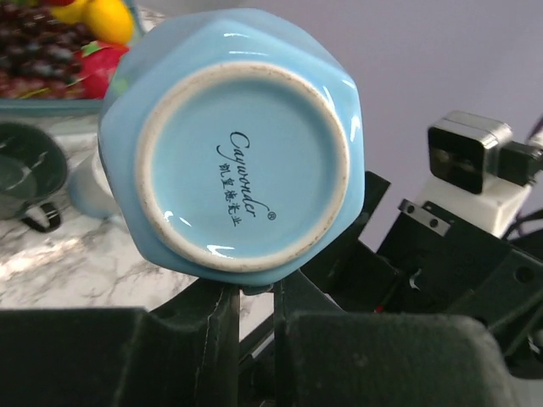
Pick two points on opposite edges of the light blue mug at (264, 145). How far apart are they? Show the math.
Physical size ≈ 6.1 cm
Edges: (102, 160), (362, 137)
Size in the image = √((362 − 102)² + (160 − 137)²) = 261 px
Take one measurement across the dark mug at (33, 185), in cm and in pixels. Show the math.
Physical size ≈ 12.0 cm
Edges: (33, 127), (33, 229)
Size in the image = 229 − 127 = 102 px
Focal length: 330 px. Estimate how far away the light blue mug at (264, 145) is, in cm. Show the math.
Distance from the camera = focal length × physical size ÷ size in the image = 330 × 6.1 ÷ 261 = 7.7 cm
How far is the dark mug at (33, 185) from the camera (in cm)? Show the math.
Distance from the camera = focal length × physical size ÷ size in the image = 330 × 12.0 ÷ 102 = 38.8 cm
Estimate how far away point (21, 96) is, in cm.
40.0
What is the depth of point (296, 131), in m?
0.07
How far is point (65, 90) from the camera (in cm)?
43.2
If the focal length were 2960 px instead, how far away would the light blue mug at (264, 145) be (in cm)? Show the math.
Distance from the camera = focal length × physical size ÷ size in the image = 2960 × 6.1 ÷ 261 = 69.2 cm
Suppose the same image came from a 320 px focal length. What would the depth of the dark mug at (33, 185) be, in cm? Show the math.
Distance from the camera = focal length × physical size ÷ size in the image = 320 × 12.0 ÷ 102 = 37.6 cm
